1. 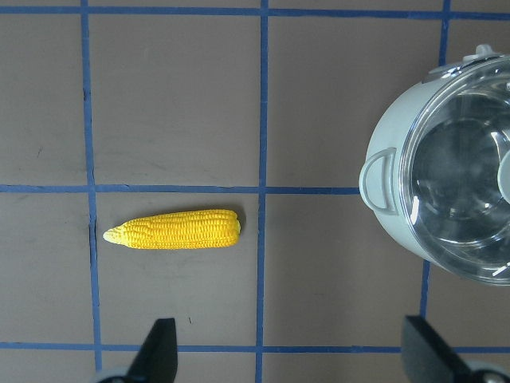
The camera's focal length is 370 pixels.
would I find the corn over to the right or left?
left
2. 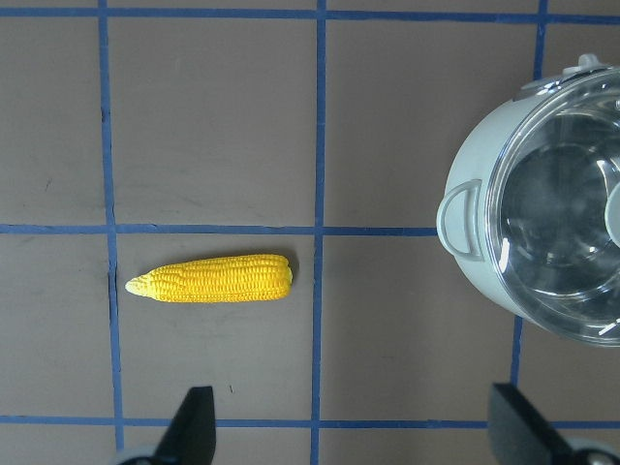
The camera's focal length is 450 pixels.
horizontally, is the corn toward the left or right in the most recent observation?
left
